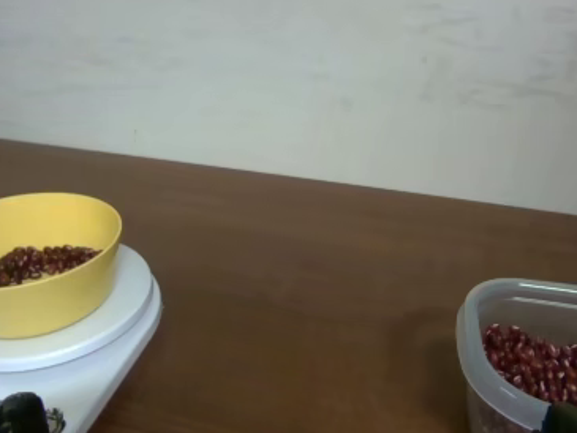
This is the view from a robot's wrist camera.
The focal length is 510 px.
* **distance between the point at (86,192) and the bowl near (18,294):** 319 mm.
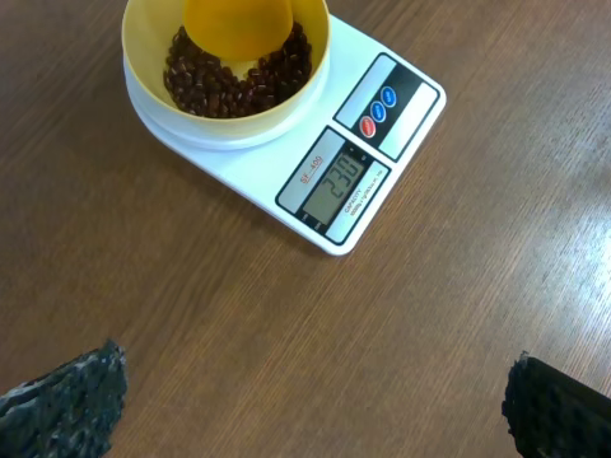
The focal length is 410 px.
* **distance between the bowl near (150,76) and the point at (343,216):** 151 mm.
